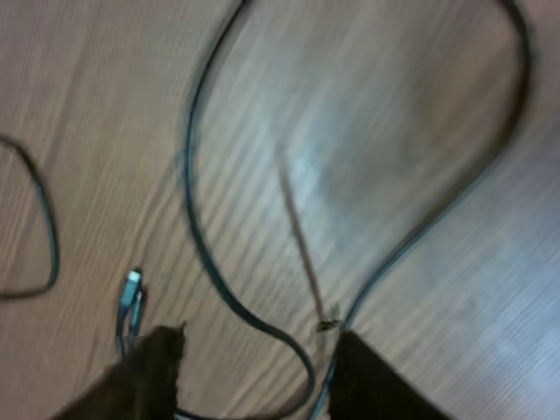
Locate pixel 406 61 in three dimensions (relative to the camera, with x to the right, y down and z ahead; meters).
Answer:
(0.065, -0.077, 0.198)

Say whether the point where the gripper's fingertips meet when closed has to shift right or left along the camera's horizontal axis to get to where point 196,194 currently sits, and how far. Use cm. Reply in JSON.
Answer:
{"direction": "left", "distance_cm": 4.9}

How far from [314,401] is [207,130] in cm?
20.0

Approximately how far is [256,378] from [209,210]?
0.13 m

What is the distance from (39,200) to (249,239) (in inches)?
6.44

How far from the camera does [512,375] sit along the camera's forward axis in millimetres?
231

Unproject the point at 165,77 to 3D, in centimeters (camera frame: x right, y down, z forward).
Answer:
(-7.0, -8.1, 22.7)

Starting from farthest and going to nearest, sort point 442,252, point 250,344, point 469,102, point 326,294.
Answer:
point 250,344
point 326,294
point 442,252
point 469,102

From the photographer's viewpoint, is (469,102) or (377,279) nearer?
(469,102)

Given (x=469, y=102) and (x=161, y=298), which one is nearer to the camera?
(x=469, y=102)

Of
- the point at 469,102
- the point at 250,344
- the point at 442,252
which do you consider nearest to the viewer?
the point at 469,102

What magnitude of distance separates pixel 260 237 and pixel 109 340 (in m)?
0.16

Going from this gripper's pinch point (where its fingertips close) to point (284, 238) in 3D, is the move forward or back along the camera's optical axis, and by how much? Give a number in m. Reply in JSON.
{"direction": "forward", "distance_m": 0.144}

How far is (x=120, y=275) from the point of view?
0.27 m

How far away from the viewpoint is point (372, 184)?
21.8 cm

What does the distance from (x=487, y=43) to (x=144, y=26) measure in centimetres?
18.8

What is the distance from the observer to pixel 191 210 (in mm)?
247

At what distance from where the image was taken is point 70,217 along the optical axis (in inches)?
10.61

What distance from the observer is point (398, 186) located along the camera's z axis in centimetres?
21.6

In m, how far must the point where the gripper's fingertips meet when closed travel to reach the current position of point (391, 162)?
0.15

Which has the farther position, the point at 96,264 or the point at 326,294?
the point at 96,264

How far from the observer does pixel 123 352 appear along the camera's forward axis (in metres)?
0.29

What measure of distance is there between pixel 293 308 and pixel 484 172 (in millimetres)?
139

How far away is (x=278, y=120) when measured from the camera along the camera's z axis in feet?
0.72

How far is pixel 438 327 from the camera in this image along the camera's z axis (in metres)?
0.23

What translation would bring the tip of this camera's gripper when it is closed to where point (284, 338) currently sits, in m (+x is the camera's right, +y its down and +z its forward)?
(0.007, 0.053, 0.164)

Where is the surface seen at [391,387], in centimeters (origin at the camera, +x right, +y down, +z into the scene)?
(1.9, 3.0, 6.5)
